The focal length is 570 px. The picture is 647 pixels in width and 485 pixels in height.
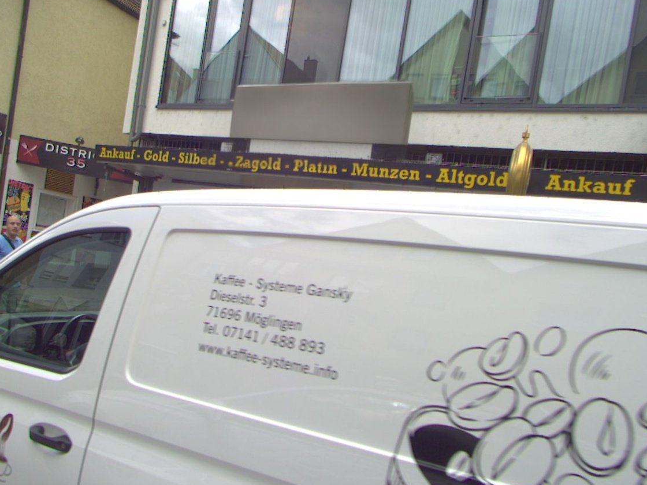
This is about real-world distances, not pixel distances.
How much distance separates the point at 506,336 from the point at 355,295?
1.27 ft

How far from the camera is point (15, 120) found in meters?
11.9

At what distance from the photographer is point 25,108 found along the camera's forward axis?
39.7 ft

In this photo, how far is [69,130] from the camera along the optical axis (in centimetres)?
1321

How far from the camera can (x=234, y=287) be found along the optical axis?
5.45ft

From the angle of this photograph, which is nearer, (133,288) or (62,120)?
(133,288)

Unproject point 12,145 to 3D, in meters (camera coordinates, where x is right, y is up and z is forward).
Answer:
(-6.78, 2.03, 11.93)

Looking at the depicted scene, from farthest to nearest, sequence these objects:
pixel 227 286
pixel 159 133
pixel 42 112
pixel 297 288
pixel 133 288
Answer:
1. pixel 42 112
2. pixel 159 133
3. pixel 133 288
4. pixel 227 286
5. pixel 297 288

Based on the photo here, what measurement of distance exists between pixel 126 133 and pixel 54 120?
2165 millimetres

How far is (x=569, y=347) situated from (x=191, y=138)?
10930 millimetres

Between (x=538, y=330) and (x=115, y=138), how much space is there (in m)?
14.8

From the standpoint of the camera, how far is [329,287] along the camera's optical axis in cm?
131

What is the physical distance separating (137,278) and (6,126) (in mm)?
11761

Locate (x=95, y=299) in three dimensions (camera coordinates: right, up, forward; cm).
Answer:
(-75, -18, 181)

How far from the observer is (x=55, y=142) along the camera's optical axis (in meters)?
12.8

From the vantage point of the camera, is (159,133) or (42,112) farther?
(42,112)

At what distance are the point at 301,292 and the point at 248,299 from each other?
0.23 metres

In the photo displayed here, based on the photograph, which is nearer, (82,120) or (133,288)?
(133,288)

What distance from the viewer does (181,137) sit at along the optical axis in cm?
1154

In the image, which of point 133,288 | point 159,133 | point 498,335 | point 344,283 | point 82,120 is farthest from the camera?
point 82,120

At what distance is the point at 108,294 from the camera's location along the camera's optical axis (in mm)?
1884

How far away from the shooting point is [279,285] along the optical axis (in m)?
1.43

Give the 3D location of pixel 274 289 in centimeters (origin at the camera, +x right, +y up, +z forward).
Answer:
(-14, -13, 161)
